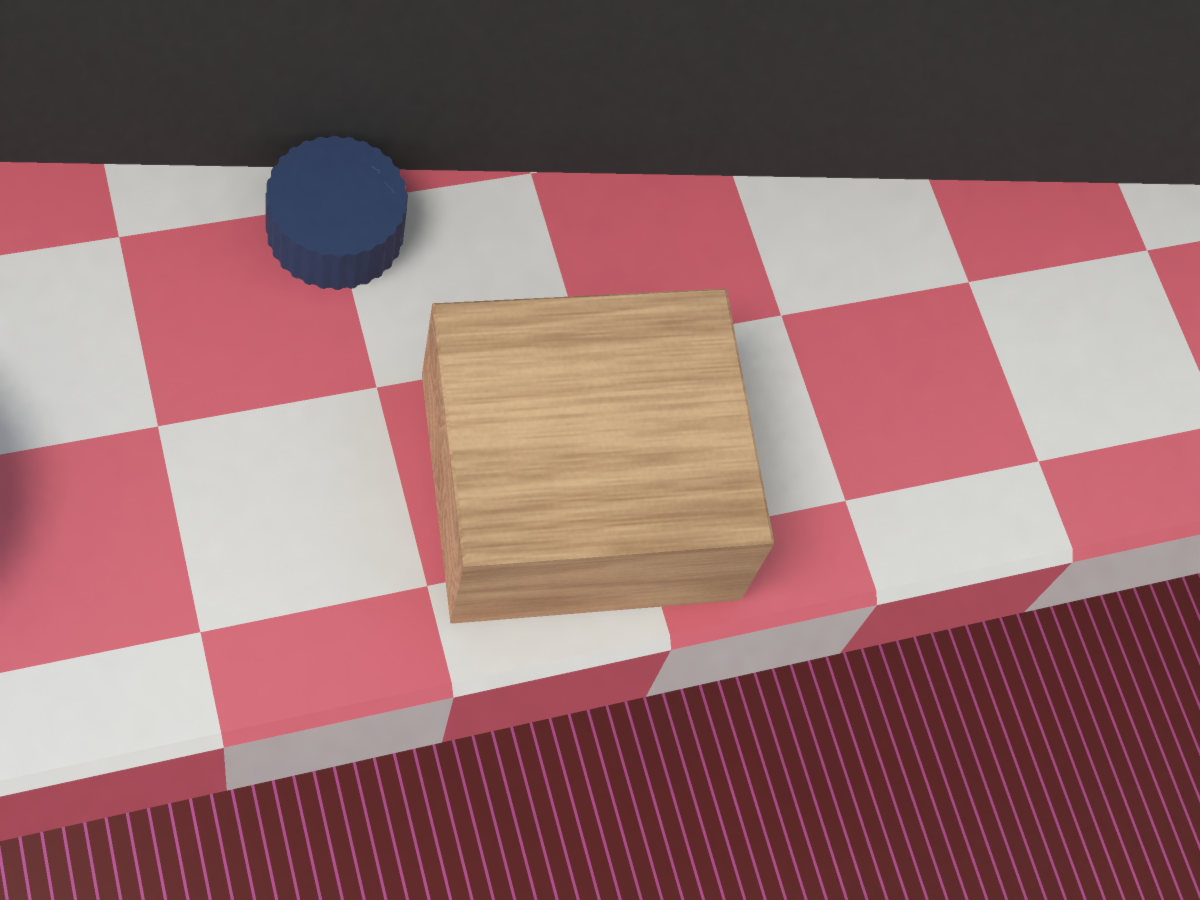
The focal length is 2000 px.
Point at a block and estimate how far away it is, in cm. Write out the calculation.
Pixel: (592, 454)
Edge pixels: (432, 464), (754, 438)
Size in the image = √((754 - 432)² + (464 - 438)²) = 323 px
Actual size ≈ 5.5 cm
Distance from the camera = focal length × actual size / size in the image = 2000 × 5.5 / 323 = 34.1 cm
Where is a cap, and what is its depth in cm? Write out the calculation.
Pixel: (335, 212)
Edge pixels: (330, 287), (341, 138)
Size in the image = √((341 - 330)² + (287 - 138)²) = 149 px
Actual size ≈ 2.7 cm
Distance from the camera = focal length × actual size / size in the image = 2000 × 2.7 / 149 = 36.2 cm
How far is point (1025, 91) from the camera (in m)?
0.37
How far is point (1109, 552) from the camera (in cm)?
36.6
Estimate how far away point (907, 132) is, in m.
0.38
